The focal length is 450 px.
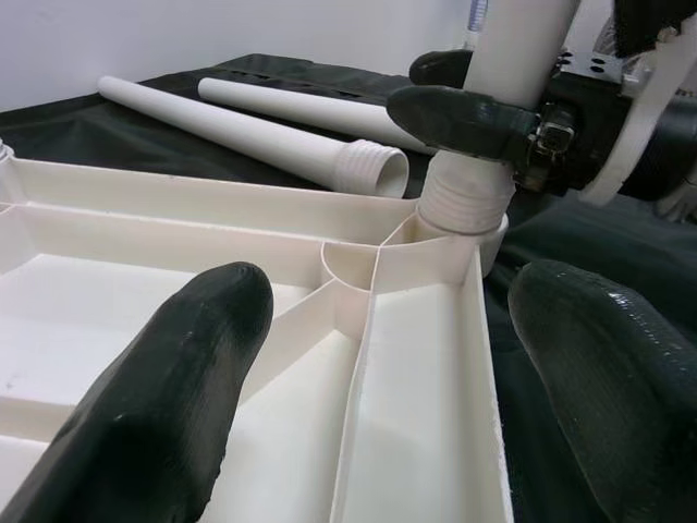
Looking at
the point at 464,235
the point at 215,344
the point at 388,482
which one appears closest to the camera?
the point at 215,344

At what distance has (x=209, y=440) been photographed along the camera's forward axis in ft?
0.215

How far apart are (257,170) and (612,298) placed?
32.7 cm

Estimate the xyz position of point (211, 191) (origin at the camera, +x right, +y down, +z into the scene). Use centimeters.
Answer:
(-7.9, -3.9, 24.6)

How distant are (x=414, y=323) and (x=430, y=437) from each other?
5.9cm

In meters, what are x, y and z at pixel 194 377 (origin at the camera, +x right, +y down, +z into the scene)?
(-0.022, 0.016, 0.061)

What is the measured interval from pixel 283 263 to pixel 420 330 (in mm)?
77

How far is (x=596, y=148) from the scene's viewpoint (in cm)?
17.0

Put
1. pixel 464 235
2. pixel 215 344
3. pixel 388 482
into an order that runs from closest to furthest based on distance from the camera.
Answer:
pixel 215 344 → pixel 388 482 → pixel 464 235

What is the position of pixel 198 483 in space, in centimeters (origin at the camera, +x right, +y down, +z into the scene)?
(-2.2, 3.2, 6.3)

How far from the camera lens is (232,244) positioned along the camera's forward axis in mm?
226

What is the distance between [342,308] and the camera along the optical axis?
203mm

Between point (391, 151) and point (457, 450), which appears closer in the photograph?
point (457, 450)

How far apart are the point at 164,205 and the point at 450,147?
0.527 feet

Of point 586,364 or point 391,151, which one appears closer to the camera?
point 586,364

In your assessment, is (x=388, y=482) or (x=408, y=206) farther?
(x=408, y=206)

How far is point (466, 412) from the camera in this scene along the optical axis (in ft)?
0.549

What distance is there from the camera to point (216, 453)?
0.226 feet

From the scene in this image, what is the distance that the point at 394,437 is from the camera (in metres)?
0.159

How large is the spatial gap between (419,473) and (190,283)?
0.109 m

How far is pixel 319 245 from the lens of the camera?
0.729 feet

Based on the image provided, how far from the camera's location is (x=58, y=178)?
0.825 feet

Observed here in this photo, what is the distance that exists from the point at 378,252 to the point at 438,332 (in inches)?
1.85
